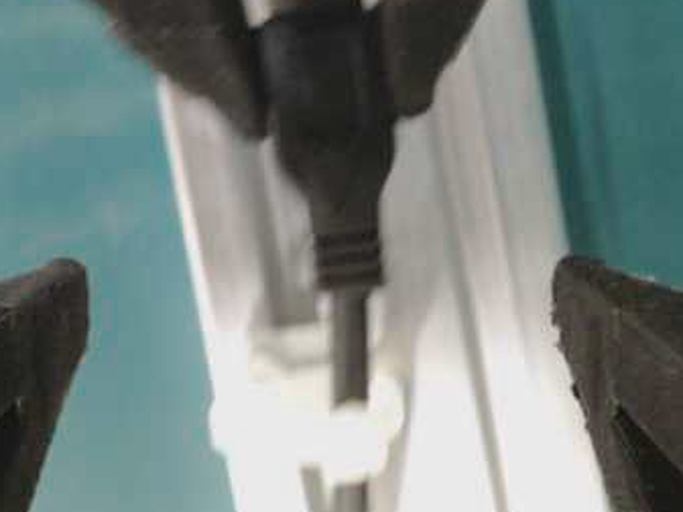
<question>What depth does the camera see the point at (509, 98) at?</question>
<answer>Measured from the camera, the point at (509, 98) is 22.4 centimetres away.</answer>
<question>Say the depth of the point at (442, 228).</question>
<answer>In this image, the depth of the point at (442, 228) is roughly 22.9 centimetres.</answer>
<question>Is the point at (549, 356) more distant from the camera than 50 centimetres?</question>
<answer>No</answer>
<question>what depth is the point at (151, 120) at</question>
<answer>The distance from the camera to the point at (151, 120) is 23.3 centimetres.</answer>
